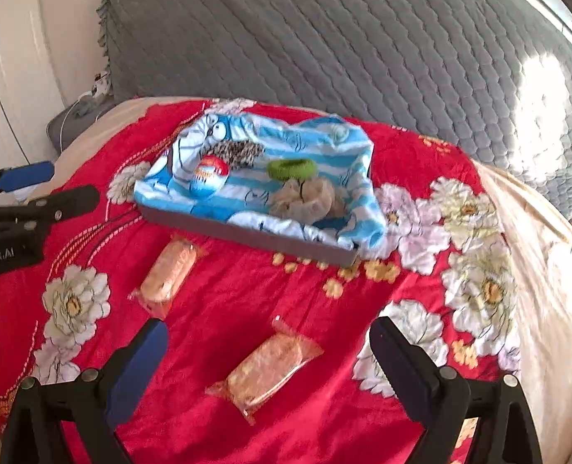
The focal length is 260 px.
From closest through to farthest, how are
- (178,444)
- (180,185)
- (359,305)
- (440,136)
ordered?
(178,444) < (359,305) < (180,185) < (440,136)

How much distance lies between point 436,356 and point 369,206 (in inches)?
6.75

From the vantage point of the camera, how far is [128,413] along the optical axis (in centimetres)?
5.9

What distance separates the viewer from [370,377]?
0.201 metres

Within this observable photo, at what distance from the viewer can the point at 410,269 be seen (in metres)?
0.265

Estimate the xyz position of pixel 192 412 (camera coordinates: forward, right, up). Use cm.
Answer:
(18.0, -8.2, -16.3)

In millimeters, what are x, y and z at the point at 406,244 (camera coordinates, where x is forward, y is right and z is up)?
(287, 145, -14)

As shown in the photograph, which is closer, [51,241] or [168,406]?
[168,406]

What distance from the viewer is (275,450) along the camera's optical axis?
0.162 meters

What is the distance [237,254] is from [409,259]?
0.652 ft

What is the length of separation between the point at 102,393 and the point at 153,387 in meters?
0.185

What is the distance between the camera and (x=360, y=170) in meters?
0.319

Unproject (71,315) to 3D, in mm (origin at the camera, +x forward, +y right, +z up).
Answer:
(236, -279, -107)

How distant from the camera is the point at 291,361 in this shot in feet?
0.650

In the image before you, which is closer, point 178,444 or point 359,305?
point 178,444

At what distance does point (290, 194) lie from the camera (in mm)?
296

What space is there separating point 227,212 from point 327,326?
0.159 m

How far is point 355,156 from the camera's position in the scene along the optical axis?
353 mm

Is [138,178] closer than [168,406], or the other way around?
[168,406]

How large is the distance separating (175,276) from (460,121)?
676 mm

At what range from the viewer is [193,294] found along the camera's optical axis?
0.263 m

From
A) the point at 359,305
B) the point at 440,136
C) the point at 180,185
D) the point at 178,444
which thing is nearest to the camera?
the point at 178,444

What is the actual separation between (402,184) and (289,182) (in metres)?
0.181
